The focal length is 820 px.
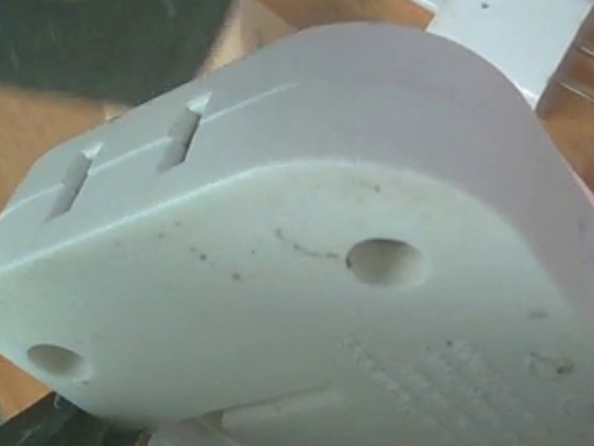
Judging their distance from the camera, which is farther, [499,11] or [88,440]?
[499,11]

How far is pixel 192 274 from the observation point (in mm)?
69

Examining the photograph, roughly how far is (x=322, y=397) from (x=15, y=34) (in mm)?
50

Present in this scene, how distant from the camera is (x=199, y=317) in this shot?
7.4 centimetres

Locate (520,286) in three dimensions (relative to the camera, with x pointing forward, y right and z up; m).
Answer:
(0.063, 0.017, -0.005)

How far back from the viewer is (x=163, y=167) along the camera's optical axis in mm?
69

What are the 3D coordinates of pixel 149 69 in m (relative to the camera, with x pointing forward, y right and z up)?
(0.090, -0.016, 0.017)

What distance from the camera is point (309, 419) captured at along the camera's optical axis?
85 millimetres

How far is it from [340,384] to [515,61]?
18.2 centimetres

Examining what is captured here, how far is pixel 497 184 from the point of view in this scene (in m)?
0.06

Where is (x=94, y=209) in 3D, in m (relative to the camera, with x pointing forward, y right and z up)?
(0.071, -0.017, 0.001)

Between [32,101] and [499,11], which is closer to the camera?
[499,11]

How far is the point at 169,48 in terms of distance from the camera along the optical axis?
88 millimetres

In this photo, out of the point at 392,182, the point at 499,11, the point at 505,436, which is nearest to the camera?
the point at 392,182

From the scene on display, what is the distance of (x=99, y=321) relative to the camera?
77 mm

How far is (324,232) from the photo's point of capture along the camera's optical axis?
0.205ft

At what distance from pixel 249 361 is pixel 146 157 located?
0.02m

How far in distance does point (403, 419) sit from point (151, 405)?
0.03m

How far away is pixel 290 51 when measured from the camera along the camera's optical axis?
7.1 cm

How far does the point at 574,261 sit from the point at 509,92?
0.02m

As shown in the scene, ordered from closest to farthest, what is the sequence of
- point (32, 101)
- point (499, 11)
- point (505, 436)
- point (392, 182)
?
1. point (392, 182)
2. point (505, 436)
3. point (499, 11)
4. point (32, 101)

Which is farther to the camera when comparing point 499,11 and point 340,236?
point 499,11

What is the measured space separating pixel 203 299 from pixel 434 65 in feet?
0.09
